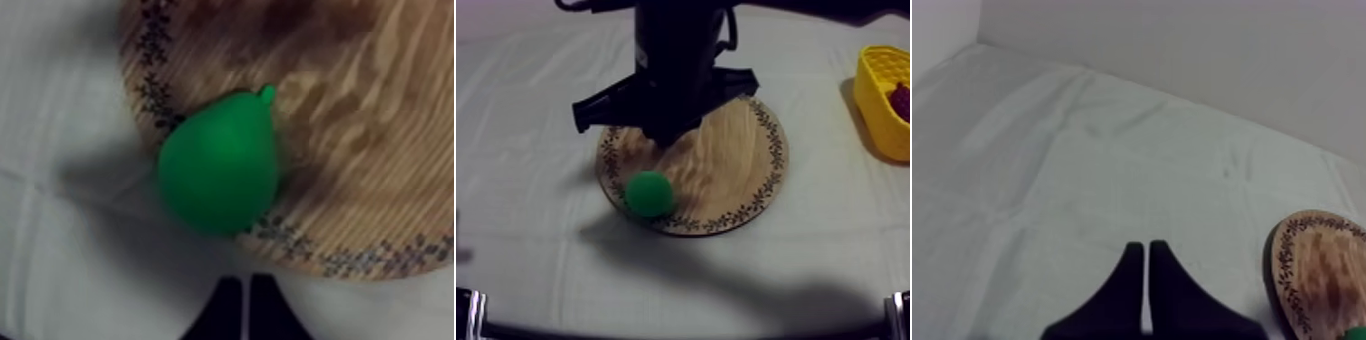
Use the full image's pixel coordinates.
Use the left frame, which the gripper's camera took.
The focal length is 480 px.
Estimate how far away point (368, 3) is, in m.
0.277
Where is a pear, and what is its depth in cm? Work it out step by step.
Pixel: (218, 182)
Opposite edges: (213, 102), (223, 234)
Size in the image = √((223 - 213)² + (234 - 102)²) = 132 px
True size ≈ 7.0 cm
Distance from the camera = focal length · true size / size in the image = 480 · 7.0 / 132 = 25.5 cm
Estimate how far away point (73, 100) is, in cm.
29.3
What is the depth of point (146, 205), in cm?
30.1
